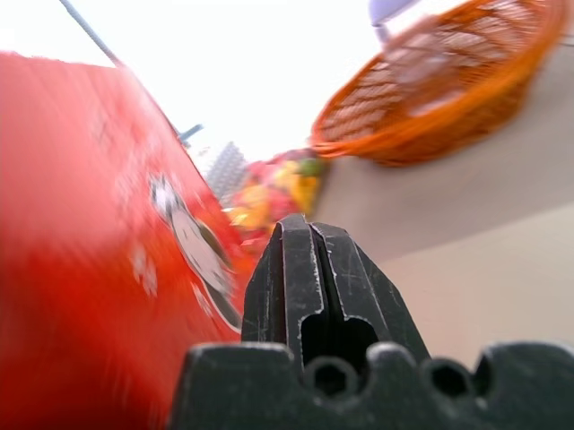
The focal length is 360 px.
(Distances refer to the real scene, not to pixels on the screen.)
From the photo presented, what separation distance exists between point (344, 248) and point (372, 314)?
1.8cm

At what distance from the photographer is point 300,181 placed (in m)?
0.41

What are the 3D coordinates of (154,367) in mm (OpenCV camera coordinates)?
(-35, 41, 96)

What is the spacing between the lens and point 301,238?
0.08m

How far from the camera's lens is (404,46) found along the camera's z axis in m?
0.36

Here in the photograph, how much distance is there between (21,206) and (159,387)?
2.31 inches

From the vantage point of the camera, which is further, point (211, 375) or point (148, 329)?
point (148, 329)

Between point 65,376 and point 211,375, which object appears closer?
point 211,375

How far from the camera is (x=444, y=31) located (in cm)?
38.1

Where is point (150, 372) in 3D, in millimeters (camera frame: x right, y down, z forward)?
(-36, 42, 94)

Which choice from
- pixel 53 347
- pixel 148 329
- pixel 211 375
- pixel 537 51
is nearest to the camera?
pixel 211 375

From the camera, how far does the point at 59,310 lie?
0.09m

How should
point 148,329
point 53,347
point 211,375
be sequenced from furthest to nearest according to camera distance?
point 148,329
point 53,347
point 211,375

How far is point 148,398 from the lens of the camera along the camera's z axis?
9.0 cm

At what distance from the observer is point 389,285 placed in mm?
70

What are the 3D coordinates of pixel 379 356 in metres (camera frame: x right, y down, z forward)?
(0.015, 0.022, 0.056)

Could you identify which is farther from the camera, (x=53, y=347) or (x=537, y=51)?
(x=537, y=51)

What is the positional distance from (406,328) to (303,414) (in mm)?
25

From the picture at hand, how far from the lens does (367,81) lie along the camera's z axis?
427 millimetres

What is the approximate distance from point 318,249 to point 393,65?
35.0cm

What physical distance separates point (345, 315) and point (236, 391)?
0.075 ft

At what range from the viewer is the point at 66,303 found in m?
0.09

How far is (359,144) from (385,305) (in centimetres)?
27.0
